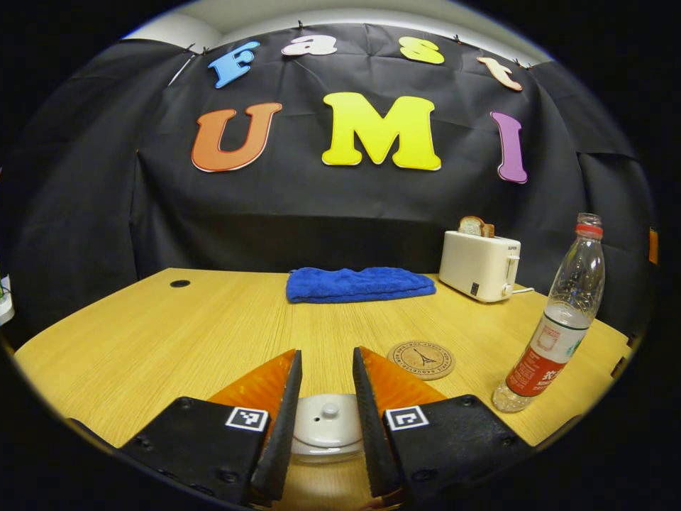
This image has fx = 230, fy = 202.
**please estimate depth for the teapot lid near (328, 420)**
7.5 cm.

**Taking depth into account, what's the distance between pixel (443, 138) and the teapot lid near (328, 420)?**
73.8 cm.

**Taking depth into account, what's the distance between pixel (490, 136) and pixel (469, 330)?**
67.4 cm.

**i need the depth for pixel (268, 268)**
59.5 cm.

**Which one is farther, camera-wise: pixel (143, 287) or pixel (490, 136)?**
Pixel (490, 136).

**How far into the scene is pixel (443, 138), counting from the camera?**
54.2 cm.

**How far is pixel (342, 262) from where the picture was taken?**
59.9 cm.

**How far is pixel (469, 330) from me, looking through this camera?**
31.4 cm.

